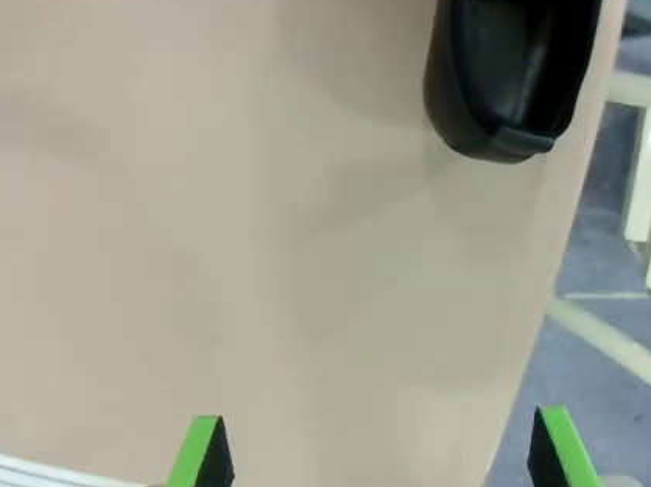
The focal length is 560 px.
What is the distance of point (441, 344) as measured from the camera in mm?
367

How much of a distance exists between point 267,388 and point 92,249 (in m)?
0.149

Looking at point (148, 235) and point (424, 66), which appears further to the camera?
point (148, 235)

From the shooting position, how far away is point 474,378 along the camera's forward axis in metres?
0.378

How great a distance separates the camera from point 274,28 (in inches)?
11.53

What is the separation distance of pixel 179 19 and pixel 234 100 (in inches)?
2.20

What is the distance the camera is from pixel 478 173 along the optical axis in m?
0.323

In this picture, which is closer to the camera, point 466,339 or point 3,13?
point 3,13

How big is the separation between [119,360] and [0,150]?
16.2 centimetres

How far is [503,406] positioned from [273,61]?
0.285 meters

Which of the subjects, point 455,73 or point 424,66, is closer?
point 455,73

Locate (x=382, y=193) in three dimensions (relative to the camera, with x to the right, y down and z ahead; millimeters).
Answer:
(33, -29, 328)

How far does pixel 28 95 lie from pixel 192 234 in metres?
0.134

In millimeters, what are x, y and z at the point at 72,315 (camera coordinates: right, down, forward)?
(-173, 47, 357)

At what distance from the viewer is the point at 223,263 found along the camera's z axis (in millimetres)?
344

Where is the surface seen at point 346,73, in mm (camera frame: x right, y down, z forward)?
(11, -93, 302)

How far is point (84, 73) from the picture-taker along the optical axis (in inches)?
11.78

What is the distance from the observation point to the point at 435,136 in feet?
1.035

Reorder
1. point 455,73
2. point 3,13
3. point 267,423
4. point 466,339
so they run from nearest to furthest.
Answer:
point 455,73
point 3,13
point 466,339
point 267,423

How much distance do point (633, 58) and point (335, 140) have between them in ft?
3.683

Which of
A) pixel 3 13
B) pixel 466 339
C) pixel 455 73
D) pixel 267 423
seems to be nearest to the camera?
pixel 455 73

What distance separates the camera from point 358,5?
0.288 m

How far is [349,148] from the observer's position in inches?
12.54
